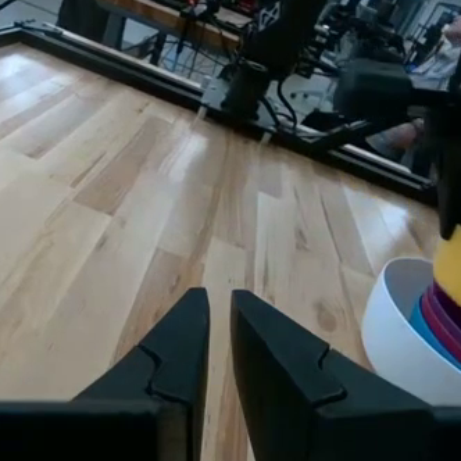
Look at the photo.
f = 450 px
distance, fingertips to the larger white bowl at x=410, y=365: 23.5 cm
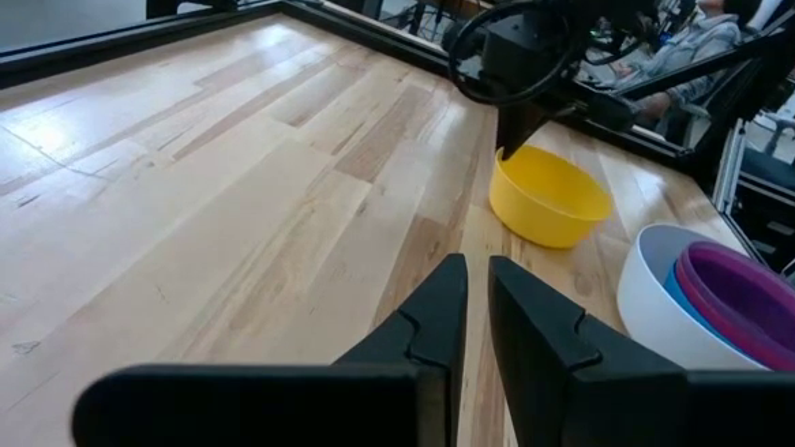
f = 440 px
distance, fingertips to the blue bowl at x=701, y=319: 25.7 cm
